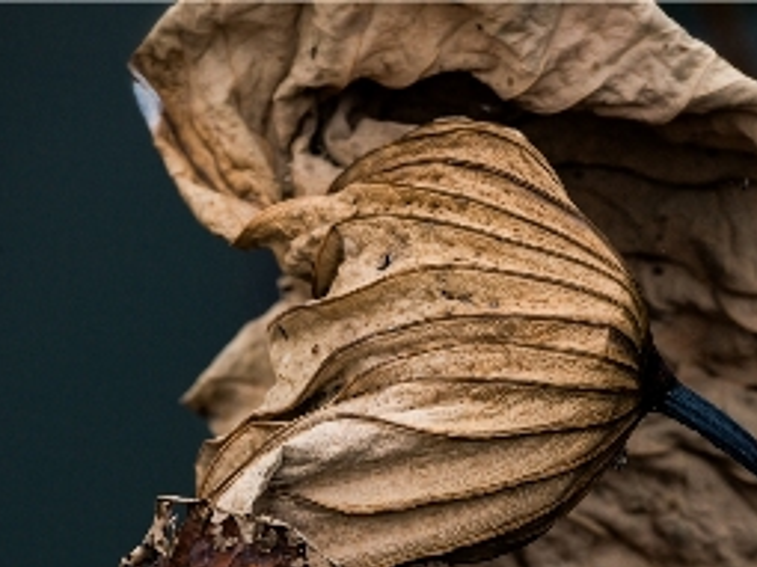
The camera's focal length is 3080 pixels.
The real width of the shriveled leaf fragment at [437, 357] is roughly 8.5 centimetres.
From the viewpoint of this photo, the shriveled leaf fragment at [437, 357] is 58.1 centimetres away.
